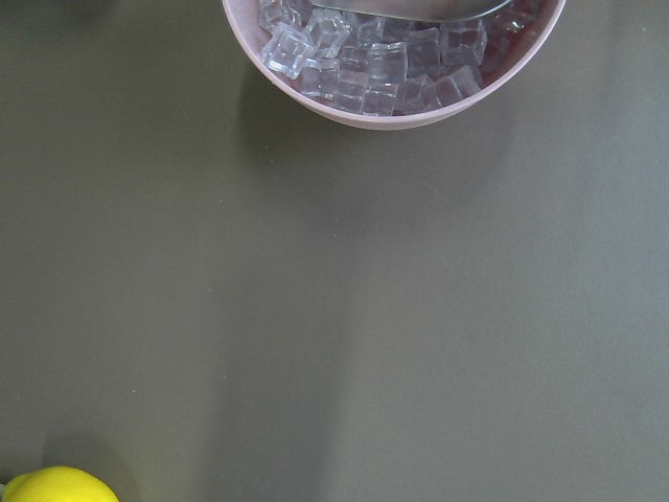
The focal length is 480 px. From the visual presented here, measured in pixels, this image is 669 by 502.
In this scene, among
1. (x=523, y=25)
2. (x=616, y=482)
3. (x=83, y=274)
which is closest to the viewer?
(x=523, y=25)

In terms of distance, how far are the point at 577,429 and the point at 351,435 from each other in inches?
6.17

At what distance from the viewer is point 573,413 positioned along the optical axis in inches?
13.17

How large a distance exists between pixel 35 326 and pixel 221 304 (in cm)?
15.0

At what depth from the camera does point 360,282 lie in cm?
35.6

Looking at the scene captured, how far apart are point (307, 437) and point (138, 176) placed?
237 mm

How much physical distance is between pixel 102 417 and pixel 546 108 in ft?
1.323

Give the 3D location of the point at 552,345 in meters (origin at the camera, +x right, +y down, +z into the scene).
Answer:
(0.152, 0.068, 0.339)

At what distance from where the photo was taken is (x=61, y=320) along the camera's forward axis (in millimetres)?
376

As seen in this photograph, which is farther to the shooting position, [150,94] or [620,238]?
[150,94]

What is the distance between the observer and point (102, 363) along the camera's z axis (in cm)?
37.0

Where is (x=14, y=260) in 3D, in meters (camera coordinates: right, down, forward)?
(-0.256, 0.009, 0.383)

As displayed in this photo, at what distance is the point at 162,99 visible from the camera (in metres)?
0.381

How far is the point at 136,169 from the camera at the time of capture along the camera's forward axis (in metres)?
0.379

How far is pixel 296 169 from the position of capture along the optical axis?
1.203ft

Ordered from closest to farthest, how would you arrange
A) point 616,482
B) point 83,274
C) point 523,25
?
point 523,25 → point 616,482 → point 83,274

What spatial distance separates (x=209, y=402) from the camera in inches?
14.18

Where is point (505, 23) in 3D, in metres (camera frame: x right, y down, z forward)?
(0.108, -0.143, 0.306)

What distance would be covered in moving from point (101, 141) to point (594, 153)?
0.373 meters

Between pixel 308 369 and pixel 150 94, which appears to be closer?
pixel 308 369

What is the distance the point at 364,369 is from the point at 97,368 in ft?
0.669

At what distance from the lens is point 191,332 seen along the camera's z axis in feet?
1.199

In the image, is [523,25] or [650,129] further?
[650,129]
